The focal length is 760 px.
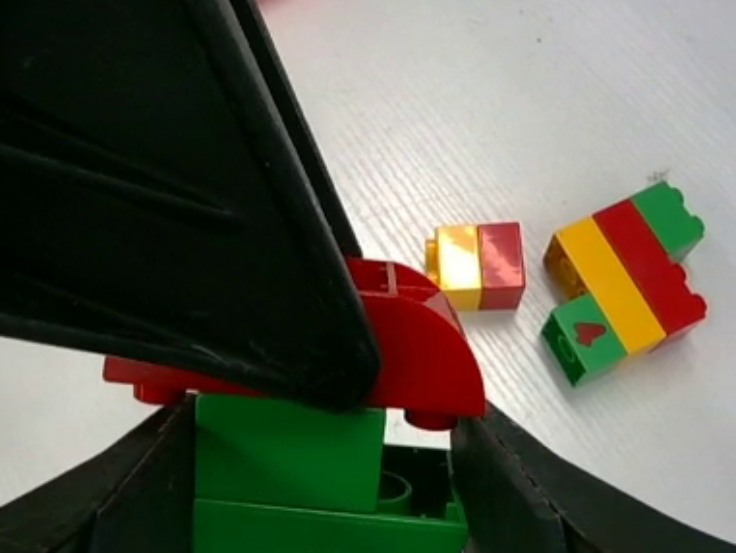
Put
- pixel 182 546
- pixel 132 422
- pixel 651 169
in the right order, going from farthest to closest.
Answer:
pixel 651 169
pixel 132 422
pixel 182 546

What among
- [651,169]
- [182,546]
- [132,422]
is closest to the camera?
[182,546]

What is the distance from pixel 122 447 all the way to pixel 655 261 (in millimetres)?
281

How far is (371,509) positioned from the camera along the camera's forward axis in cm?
12.7

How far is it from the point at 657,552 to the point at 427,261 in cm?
28.8

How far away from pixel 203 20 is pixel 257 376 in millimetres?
50

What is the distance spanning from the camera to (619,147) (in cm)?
39.3

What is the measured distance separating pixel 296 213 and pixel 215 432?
4.5cm

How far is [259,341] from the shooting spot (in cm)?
11.1

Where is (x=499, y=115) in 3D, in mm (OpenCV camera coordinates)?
(68, -84, 404)

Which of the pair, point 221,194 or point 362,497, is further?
point 362,497

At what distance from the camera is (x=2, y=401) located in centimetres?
36.4

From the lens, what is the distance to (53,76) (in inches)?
3.59

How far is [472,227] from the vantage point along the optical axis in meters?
0.35

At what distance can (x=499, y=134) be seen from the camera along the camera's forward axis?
0.40 metres

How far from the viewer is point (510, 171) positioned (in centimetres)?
39.2

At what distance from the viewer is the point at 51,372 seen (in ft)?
1.21

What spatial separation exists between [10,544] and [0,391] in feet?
1.08

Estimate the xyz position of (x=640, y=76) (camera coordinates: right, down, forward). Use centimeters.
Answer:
(14.1, -10.4, 40.7)

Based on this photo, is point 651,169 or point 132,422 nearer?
point 132,422

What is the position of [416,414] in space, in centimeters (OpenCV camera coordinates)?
(0.8, 2.3, 12.6)

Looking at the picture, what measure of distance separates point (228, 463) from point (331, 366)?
0.095 feet
